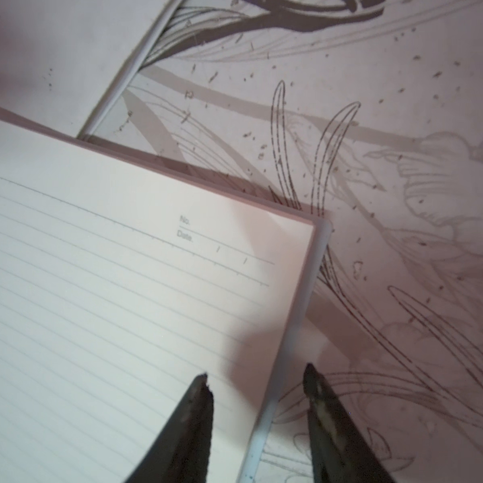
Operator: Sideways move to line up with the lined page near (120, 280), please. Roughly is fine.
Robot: left: 6 centimeters
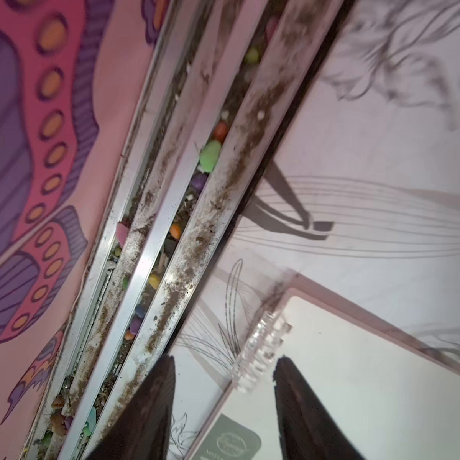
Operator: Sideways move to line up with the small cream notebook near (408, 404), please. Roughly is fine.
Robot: right: 10 centimeters
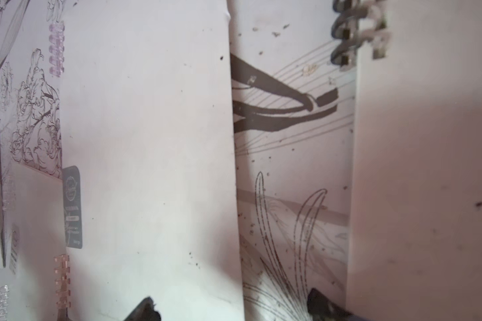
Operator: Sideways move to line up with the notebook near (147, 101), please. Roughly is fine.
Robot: left: 6 centimeters
